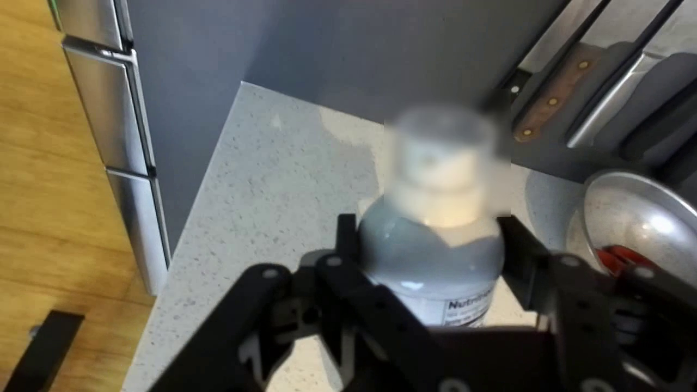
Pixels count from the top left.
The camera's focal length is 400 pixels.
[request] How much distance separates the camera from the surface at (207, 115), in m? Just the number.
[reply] 0.488
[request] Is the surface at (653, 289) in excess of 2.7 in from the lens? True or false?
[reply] true
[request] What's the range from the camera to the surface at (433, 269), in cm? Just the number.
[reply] 14.0
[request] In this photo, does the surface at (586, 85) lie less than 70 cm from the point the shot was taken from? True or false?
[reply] true
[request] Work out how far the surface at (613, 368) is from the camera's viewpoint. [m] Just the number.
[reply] 0.074
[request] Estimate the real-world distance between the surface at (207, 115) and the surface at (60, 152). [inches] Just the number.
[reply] 43.7
